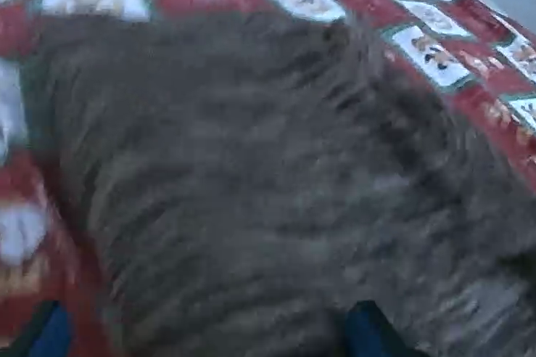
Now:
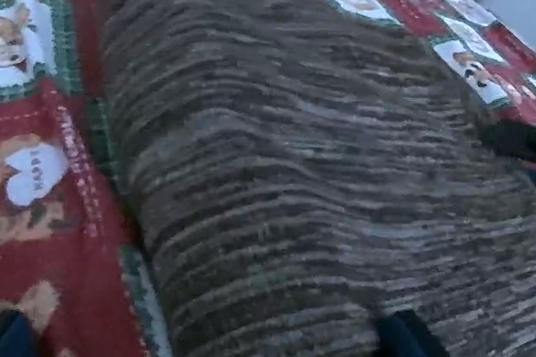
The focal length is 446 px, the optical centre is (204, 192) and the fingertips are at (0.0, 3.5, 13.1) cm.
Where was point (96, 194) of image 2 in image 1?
[72, 244]
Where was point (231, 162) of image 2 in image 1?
[168, 201]
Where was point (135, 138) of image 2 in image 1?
[89, 194]
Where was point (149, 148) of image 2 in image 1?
[100, 201]
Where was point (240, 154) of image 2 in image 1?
[177, 194]
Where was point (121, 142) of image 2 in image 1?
[81, 199]
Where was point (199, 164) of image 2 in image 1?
[141, 208]
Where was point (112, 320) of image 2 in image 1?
[95, 347]
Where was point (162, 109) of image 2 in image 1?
[107, 168]
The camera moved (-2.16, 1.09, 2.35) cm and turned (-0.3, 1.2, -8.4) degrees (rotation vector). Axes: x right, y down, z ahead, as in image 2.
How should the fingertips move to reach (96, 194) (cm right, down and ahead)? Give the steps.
Same point in image 1: (72, 244)
Lens distortion: too large to triangulate
Depth by eye: about 14.6 cm
Right of the camera = (x - centre x) * depth / focal length = (96 - 204) * 14.6 / 446 = -3.5 cm
Down from the camera = (y - centre y) * depth / focal length = (194 - 192) * 14.6 / 446 = 0.1 cm
Offset = (right, down, depth) - fingertips = (-3.5, 0.1, 14.6) - (0.0, 3.5, 13.1) = (-3.5, -3.4, 1.5) cm
Would closing now pinch that exact spot? no
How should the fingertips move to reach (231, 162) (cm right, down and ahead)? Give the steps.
Same point in image 1: (168, 201)
Lens distortion: small
With the camera's turn undone = (168, 201) rotated by (0.3, -1.2, 8.4) degrees = (158, 193)
Shift in x = 158 - 231 = -73 px
Pixels from centre = 158 - 204 = -46 px
Depth = (focal length * move right - pixels from centre * move ahead) / shift = (446 * (-2.16) - (-46) * 2.35) / (-73) = (-963.36 - (-108.1)) / (-73) = -855.26 / (-73) = 11.7 cm
Right of the camera = (x - centre x) * depth / focal length = (231 - 204) * 11.7 / 446 = 0.7 cm
Down from the camera = (y - centre y) * depth / focal length = (162 - 192) * 11.7 / 446 = -0.8 cm
Offset = (right, down, depth) - fingertips = (0.7, -0.8, 11.7) - (0.0, 3.5, 13.1) = (0.7, -4.3, -1.4) cm
Would closing now pinch that exact spot? no
